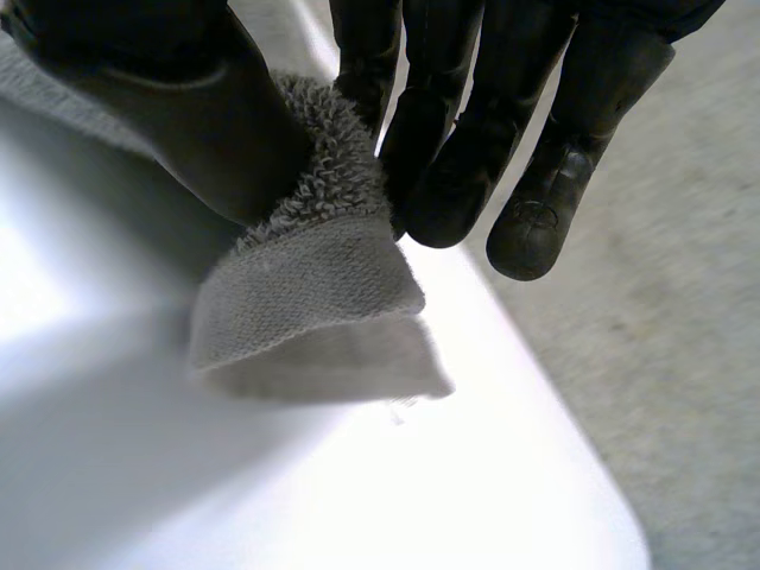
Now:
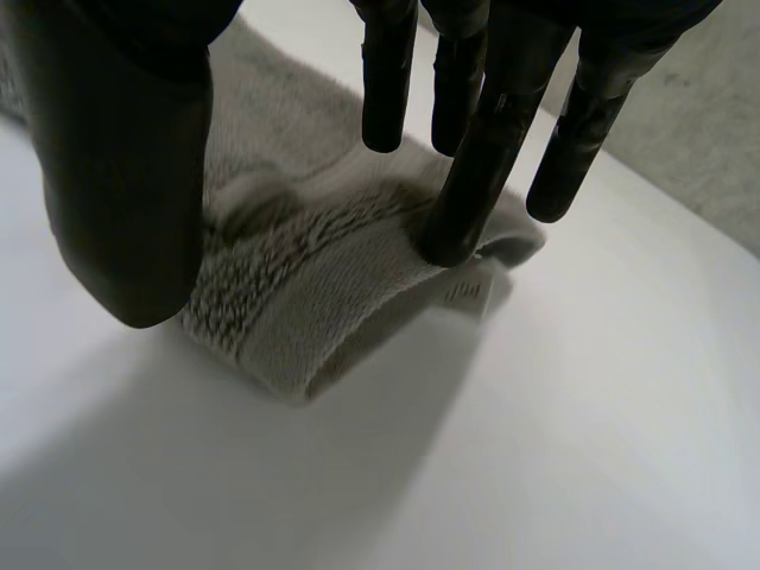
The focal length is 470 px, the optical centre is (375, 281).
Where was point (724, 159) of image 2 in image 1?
[641, 423]
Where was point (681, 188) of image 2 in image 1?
[595, 430]
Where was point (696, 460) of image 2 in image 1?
out of view
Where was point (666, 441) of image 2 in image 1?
out of view
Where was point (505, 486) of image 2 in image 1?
out of view
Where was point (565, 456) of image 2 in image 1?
out of view
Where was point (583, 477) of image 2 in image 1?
out of view
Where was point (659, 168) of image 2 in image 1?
[582, 402]
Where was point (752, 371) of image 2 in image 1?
out of view
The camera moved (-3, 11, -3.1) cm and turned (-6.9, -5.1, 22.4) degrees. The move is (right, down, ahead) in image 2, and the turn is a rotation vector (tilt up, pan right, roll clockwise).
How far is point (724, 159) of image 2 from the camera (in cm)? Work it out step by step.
Match in image 1: (641, 423)
Lens distortion: small
With the camera's turn undone = (641, 423) rotated by (6.9, 5.1, -22.4) degrees = (719, 247)
Shift in y = 247 - 159 = 88 px
Pixels from centre = 247 - 281 = -34 px
Depth = (focal length * move down - pixels from centre * move ahead) / shift = (470 * 11 - (-34) * (-3.1)) / 88 = (5170 - 105.4) / 88 = 5064.6 / 88 = 57.6 cm
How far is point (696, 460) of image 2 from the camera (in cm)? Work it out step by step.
Match in image 1: out of view, so can't triangulate
Depth by eye ~ 21.5 cm
